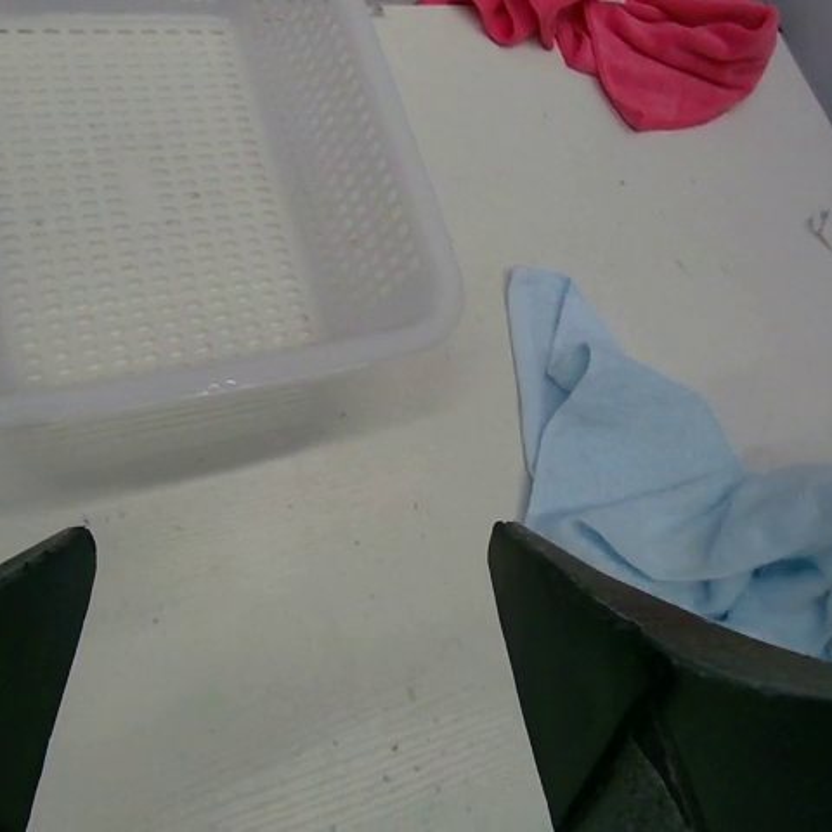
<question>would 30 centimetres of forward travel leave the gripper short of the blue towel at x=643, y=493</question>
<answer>No</answer>
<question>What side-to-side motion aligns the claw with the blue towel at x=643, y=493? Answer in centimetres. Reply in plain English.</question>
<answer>The side offset from the fingertips to the blue towel at x=643, y=493 works out to 22.1 centimetres to the right.</answer>
